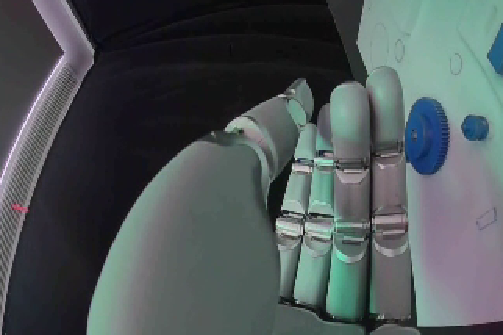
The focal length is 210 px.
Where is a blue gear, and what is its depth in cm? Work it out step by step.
Position in the image: (427, 132)
Endpoints: (427, 99), (427, 174)
Apparent size = 174 - 99 = 75 px
Physical size ~ 5.8 cm
Distance = focal length * physical size / apparent size = 210 * 5.8 / 75 = 16.2 cm
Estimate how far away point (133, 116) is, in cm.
87.4
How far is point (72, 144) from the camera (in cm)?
96.4
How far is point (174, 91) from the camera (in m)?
0.850
